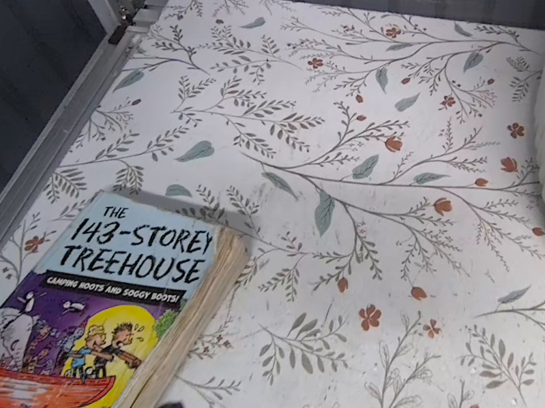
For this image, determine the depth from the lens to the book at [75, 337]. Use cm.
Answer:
34.8 cm from the camera.
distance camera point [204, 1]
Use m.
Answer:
Approximately 0.557 m.
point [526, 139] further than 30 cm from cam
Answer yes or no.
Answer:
Yes.
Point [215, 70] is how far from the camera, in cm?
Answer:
It's about 49.3 cm away.
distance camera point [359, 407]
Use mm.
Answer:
307 mm.
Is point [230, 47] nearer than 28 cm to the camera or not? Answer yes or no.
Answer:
No.
